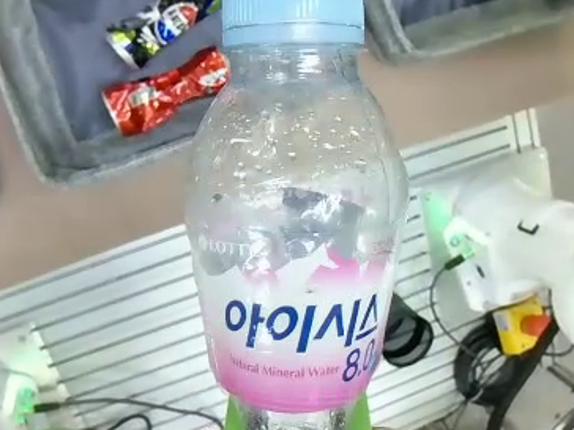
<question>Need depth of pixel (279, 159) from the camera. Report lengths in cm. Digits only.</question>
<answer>10.0</answer>
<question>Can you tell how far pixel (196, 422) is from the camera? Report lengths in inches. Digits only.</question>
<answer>32.2</answer>
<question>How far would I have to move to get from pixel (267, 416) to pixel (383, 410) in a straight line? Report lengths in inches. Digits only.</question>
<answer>33.7</answer>
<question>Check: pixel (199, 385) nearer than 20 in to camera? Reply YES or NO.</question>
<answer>NO</answer>
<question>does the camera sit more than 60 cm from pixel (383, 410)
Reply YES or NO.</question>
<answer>YES</answer>
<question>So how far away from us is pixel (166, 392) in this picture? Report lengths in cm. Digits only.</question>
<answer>79.8</answer>
